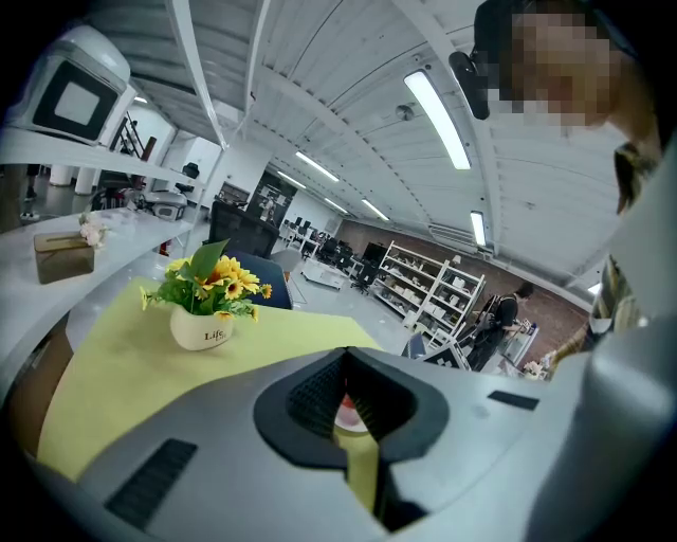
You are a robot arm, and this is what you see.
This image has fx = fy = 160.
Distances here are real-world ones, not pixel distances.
distance the spot at (368, 203) to the spot at (467, 165):
10.5 ft.
foreground pick, the spot at (428, 269) vs the spot at (349, 150):
The spot at (349, 150).
which farther the spot at (368, 203) or the spot at (467, 165):
The spot at (368, 203).
estimated depth of the spot at (327, 259):
15.6 ft.
extra camera distance the spot at (330, 191) compared to the spot at (373, 335):
8.1 ft.
